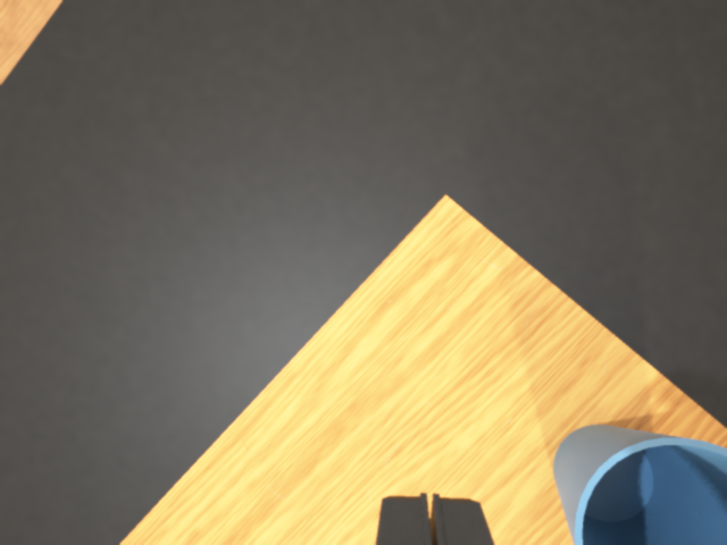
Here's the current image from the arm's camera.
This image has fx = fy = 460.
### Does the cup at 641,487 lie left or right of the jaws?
right

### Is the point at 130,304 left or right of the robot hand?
left

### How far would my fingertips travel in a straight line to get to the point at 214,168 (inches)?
14.0 inches

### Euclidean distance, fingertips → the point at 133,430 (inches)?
13.8 inches

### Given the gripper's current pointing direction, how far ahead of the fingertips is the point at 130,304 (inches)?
10.6 inches

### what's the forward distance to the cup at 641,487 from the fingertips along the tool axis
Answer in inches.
6.1 inches

